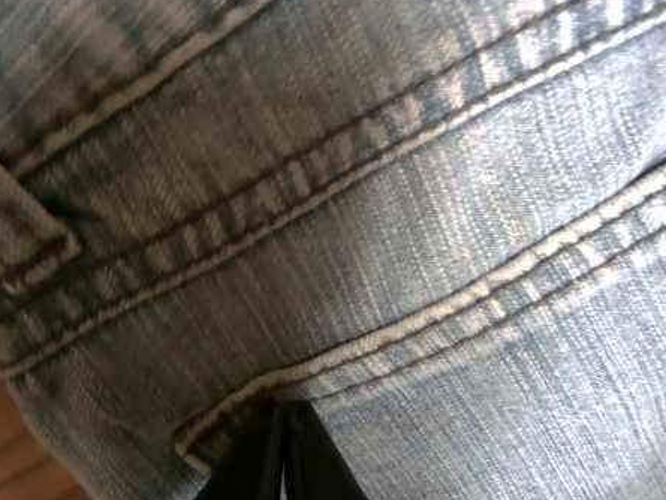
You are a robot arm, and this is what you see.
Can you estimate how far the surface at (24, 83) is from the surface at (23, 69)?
2 millimeters
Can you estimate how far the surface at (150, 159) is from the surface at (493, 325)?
69 millimeters
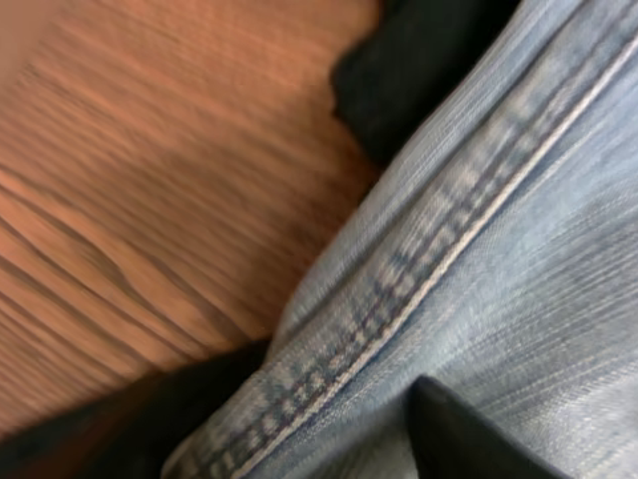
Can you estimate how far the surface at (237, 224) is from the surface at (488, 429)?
95 millimeters
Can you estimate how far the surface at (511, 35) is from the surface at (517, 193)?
32 millimeters
